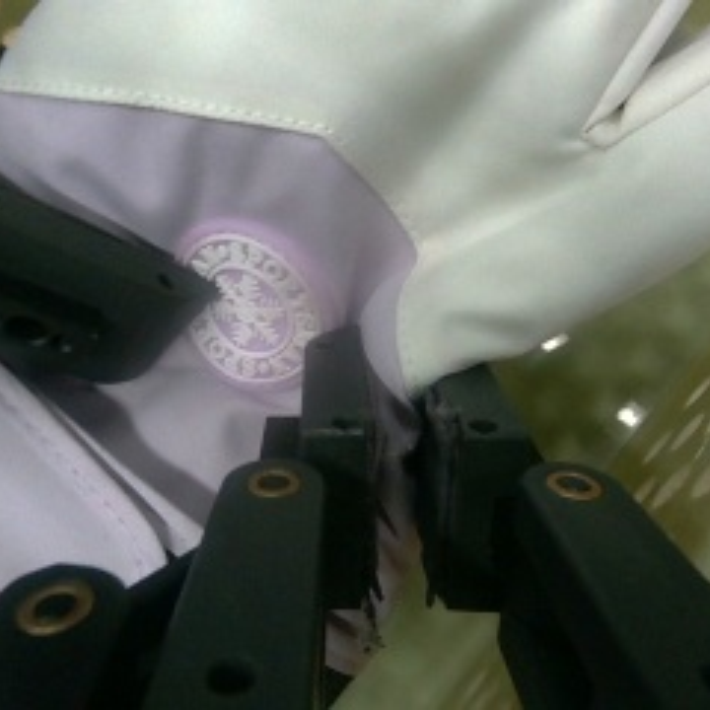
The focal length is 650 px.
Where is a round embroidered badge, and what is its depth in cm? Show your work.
Position in the image: (255, 329)
Edge pixels: (248, 240), (260, 382)
Apparent size = √((260 - 248)² + (382 - 240)²) = 143 px
True size ≈ 2.1 cm
Depth = focal length · true size / apparent size = 650 · 2.1 / 143 = 9.5 cm
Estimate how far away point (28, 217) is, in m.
0.086
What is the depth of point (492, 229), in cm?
8.4
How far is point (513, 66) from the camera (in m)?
0.074
